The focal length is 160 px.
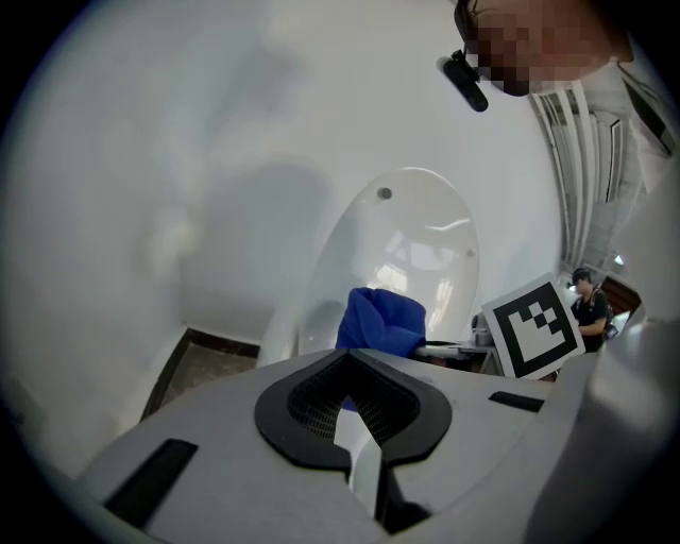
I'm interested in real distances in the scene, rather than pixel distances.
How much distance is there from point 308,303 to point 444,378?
0.595 ft

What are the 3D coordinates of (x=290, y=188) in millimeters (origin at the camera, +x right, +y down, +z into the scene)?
(-151, -242, 425)

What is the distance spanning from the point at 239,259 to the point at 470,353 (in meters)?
0.578

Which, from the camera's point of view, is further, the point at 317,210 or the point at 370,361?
the point at 317,210

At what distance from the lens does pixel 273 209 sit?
436 mm

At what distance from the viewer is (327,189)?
0.453 meters

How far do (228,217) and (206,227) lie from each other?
8.3 cm

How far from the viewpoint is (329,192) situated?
18.02 inches

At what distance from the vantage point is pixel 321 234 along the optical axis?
50.0cm

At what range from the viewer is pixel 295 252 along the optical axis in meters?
0.500

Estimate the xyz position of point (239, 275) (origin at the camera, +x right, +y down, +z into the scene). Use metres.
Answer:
(-0.343, 0.013, 0.482)

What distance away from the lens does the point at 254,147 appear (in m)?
0.350

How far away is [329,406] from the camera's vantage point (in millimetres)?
82

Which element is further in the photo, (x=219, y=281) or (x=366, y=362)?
(x=219, y=281)

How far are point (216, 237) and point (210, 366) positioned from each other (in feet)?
1.738

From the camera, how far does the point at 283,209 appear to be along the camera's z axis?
44.3 centimetres
